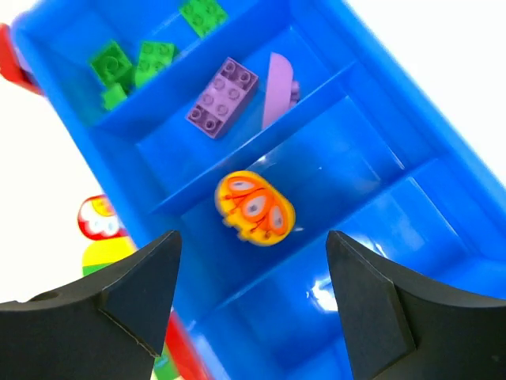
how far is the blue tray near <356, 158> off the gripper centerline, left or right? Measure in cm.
8.4 cm to the right
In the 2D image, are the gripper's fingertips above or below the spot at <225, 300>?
above
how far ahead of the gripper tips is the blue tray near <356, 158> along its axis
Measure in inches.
4.3 in
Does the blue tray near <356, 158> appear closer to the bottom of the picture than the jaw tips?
no
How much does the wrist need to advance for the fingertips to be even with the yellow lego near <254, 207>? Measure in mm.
61 mm
